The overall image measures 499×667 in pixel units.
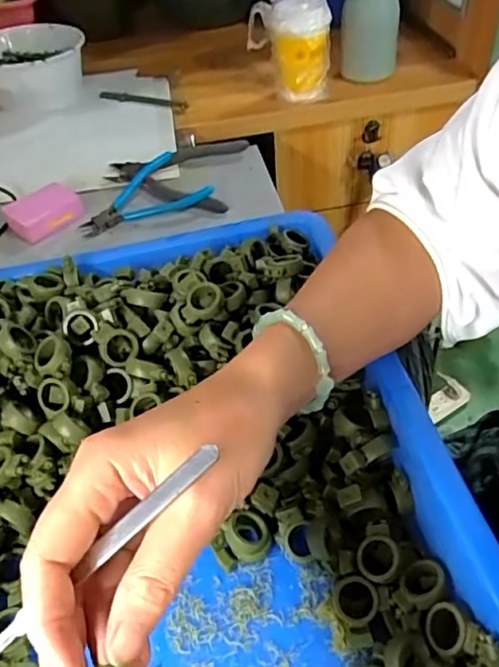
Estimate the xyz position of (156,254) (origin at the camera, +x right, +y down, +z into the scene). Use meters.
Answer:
(-0.078, -0.066, 0.488)

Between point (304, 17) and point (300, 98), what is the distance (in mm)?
103

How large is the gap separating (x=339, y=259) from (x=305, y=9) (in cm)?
52.5

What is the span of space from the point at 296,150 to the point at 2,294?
54.2 centimetres

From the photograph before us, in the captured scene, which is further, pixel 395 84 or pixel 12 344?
pixel 395 84

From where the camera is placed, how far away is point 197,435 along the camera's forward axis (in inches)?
9.28

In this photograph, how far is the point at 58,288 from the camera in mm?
456

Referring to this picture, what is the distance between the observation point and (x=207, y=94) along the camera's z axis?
0.865 m

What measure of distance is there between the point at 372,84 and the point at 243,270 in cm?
54.6

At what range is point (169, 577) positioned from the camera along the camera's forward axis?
0.213 m

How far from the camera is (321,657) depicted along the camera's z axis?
319mm

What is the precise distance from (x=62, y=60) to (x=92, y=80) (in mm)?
81

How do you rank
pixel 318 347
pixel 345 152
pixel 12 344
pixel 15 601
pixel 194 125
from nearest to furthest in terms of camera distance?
pixel 318 347 → pixel 15 601 → pixel 12 344 → pixel 194 125 → pixel 345 152

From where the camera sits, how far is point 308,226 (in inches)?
19.46

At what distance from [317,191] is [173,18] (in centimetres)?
39.2

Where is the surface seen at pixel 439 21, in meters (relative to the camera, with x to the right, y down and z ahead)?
(0.294, -0.480, 0.896)

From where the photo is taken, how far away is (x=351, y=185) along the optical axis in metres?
0.933

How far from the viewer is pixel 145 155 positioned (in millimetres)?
818

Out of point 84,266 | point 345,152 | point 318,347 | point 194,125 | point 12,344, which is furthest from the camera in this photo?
point 345,152

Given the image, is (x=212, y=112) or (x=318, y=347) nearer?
(x=318, y=347)

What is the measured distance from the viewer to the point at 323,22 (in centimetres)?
76.3

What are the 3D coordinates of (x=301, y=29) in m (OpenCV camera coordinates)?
(0.068, -0.391, 0.752)

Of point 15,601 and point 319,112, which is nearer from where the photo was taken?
point 15,601
